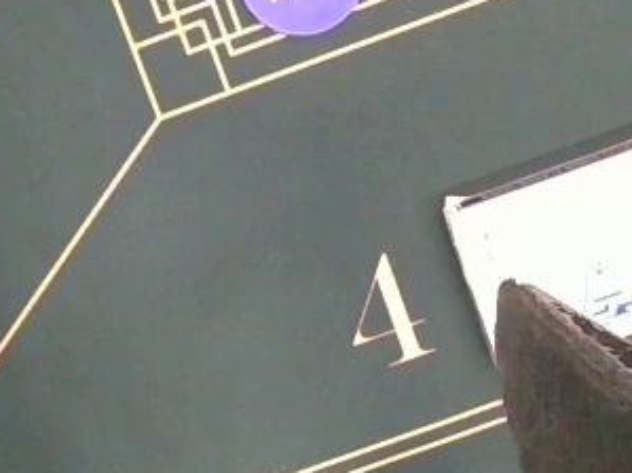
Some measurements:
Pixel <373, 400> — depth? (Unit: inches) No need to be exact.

about 14 in

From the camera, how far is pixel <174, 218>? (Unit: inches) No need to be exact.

about 14 in

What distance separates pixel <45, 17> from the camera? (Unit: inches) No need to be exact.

about 13 in

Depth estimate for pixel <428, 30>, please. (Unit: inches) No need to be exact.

about 13 in

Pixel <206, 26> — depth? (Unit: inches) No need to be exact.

about 13 in

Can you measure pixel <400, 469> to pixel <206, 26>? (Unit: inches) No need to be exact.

about 8 in

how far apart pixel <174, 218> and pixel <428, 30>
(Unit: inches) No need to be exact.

about 5 in

